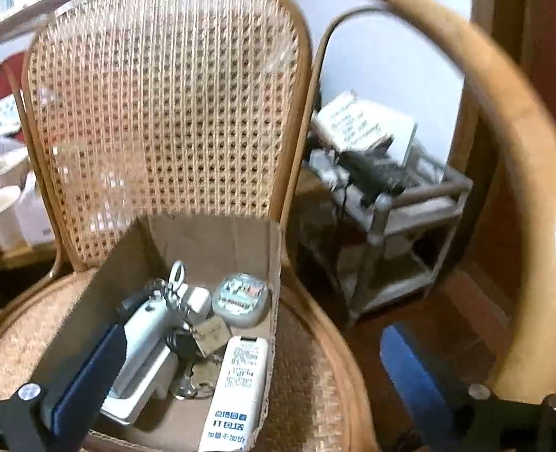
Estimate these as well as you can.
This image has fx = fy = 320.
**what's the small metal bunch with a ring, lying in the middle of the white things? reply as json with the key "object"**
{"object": "bunch of keys"}

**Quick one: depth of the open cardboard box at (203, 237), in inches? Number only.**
13.5

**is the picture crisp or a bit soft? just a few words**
a bit soft and blurry

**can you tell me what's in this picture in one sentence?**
an open box holding keys, a round container and some white items sits on a woven cane chair, with a small cart in the background and dark gripper fingers at the bottom edges.

